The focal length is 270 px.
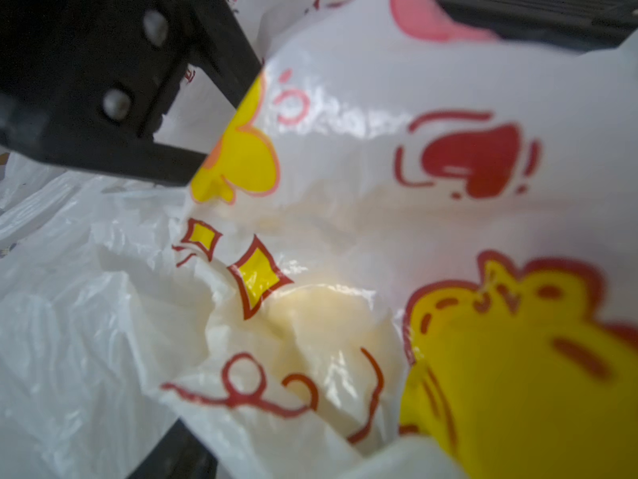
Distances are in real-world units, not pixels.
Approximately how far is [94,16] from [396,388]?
4.44 inches

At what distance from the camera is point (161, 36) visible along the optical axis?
0.207 feet

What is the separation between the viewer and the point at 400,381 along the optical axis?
79mm

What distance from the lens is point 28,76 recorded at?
51mm

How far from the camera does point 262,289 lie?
94 millimetres

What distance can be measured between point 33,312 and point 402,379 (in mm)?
124

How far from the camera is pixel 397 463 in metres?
0.061

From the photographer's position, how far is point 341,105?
54mm

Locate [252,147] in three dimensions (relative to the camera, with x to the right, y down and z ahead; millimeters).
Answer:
(-17, -22, 67)

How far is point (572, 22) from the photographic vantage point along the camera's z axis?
0.493ft

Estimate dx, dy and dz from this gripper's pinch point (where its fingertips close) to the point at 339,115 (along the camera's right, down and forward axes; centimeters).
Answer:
(0.8, -7.4, -4.1)

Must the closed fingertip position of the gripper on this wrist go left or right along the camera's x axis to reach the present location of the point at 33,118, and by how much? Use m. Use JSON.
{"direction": "left", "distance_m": 0.055}

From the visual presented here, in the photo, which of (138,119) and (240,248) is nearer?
(138,119)

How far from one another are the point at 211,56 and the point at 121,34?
22 mm

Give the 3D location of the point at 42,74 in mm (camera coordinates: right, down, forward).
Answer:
(-57, -32, 52)

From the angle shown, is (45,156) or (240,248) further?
(240,248)

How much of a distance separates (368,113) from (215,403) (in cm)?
6.8

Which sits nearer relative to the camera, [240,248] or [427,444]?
[427,444]

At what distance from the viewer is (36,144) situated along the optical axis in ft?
0.177

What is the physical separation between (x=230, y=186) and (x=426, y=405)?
0.236 ft

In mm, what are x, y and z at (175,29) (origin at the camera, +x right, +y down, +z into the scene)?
(-36, -49, 65)

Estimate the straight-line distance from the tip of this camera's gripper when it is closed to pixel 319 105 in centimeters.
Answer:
8.6

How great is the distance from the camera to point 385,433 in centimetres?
7.7
